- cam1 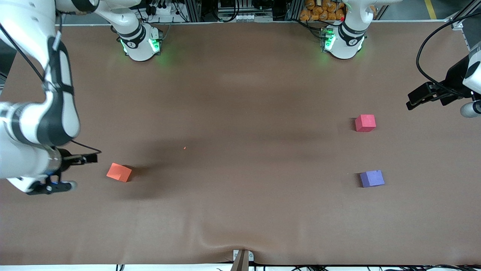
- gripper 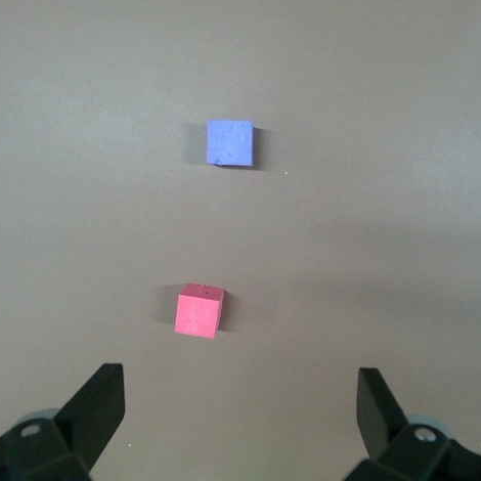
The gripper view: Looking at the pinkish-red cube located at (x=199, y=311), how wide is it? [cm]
6.7 cm.
